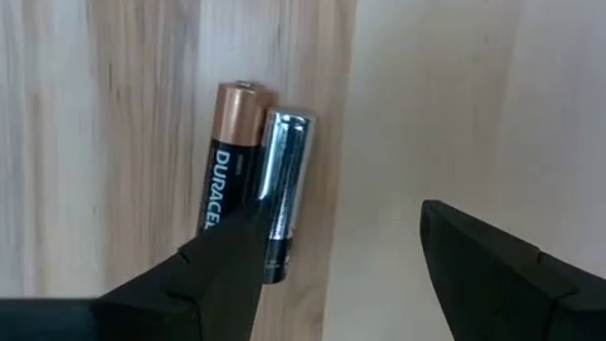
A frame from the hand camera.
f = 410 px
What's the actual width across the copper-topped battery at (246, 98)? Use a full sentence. Edge to edge, the copper-topped battery at (246, 98) spans 1.3 centimeters.
